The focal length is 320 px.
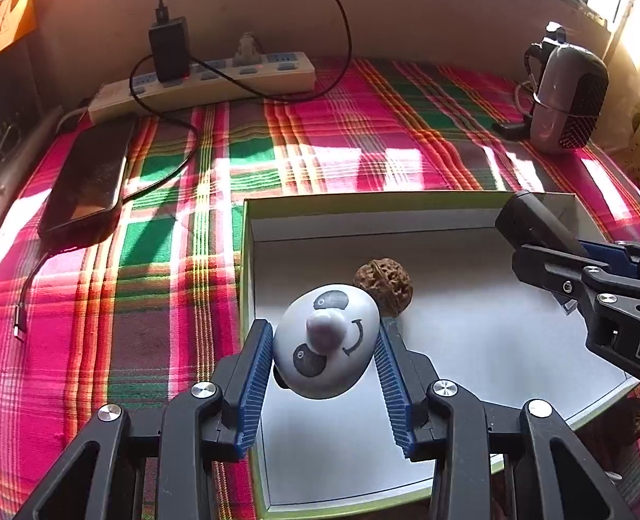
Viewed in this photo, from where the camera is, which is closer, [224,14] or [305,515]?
[305,515]

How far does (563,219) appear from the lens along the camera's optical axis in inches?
8.00

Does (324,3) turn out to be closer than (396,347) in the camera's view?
No

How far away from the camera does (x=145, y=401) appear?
5.12 inches

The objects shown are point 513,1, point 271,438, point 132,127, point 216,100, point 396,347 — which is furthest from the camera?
point 513,1

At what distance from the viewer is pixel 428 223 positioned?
19.4 cm

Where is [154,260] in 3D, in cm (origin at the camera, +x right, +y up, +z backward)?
(-10.0, -0.1, -17.8)

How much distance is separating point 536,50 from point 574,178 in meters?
0.156

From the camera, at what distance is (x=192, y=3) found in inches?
11.45

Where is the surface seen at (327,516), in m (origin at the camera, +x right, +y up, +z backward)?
(0.002, -0.083, -0.081)

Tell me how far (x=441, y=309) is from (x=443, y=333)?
15 millimetres

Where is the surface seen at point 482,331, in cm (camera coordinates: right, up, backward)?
(9.0, -4.1, -16.1)

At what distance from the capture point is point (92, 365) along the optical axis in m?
0.137

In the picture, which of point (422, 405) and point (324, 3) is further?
point (324, 3)

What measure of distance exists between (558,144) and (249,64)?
35.1cm

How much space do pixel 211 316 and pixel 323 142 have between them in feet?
0.555

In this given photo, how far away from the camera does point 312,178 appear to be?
0.735ft

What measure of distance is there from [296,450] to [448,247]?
0.146 metres

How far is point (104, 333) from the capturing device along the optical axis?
0.487 ft

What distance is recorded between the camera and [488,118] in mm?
323

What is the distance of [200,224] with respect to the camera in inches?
7.71

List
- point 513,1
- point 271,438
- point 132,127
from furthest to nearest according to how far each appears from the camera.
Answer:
point 513,1
point 132,127
point 271,438
